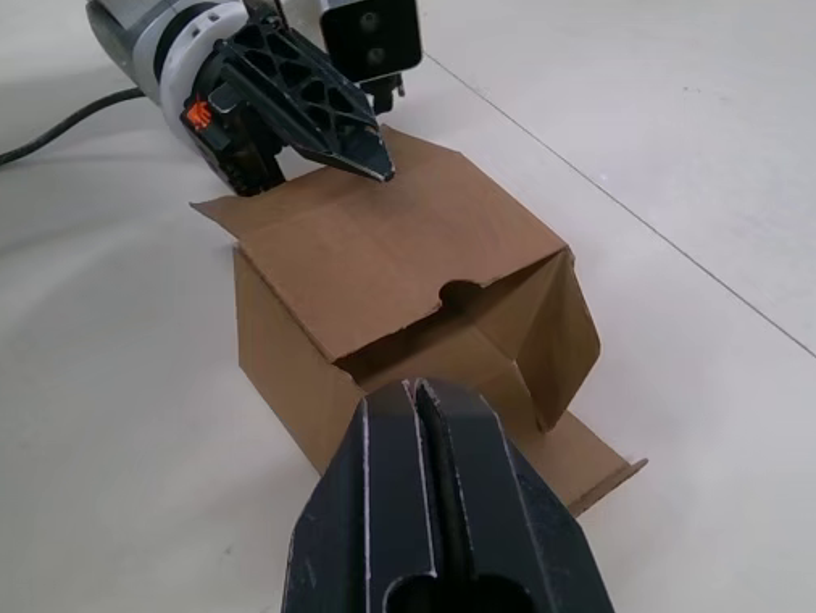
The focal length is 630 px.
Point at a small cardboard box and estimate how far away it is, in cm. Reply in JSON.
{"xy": [421, 275], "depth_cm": 20.7}
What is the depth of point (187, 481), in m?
0.242
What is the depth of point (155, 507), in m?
0.235
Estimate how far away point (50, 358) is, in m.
0.276
